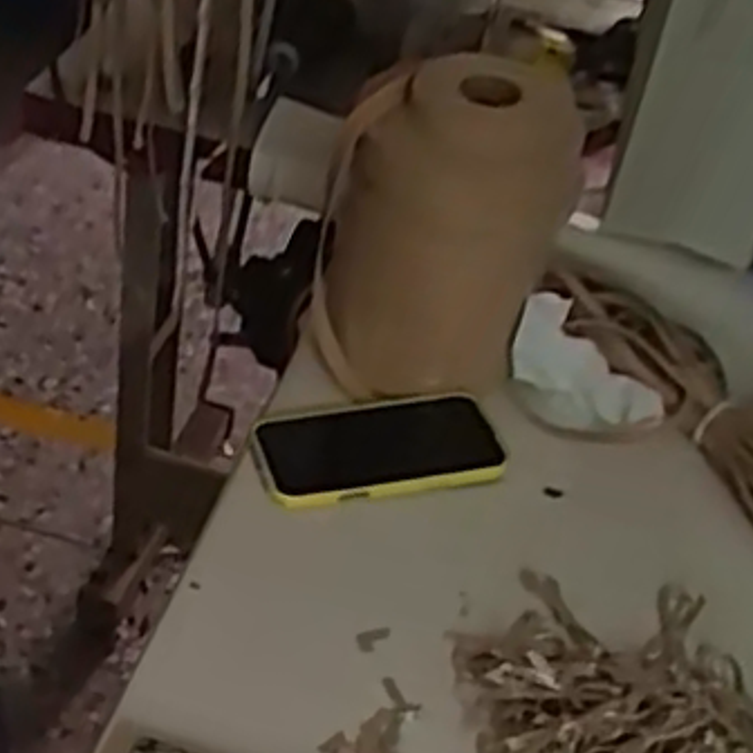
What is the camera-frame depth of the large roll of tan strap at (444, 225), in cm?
88.6
